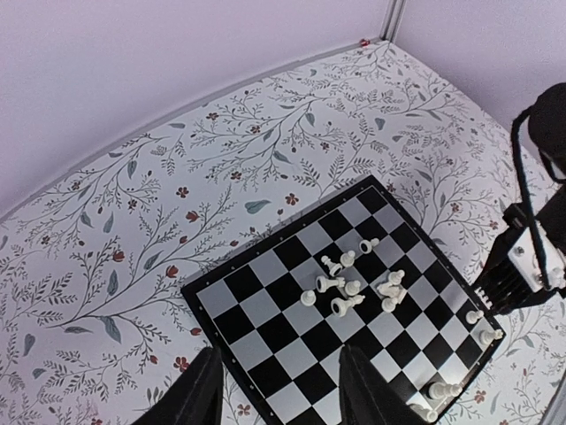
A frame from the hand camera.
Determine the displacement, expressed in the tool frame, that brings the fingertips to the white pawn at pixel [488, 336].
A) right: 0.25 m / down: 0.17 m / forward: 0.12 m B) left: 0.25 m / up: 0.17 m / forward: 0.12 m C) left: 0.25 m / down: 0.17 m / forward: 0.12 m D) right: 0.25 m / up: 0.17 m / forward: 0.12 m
A

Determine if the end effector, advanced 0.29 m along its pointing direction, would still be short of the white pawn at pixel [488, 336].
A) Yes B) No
B

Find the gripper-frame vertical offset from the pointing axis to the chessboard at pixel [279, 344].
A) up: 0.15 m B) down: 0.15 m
B

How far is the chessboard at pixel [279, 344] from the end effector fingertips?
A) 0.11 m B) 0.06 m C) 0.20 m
C

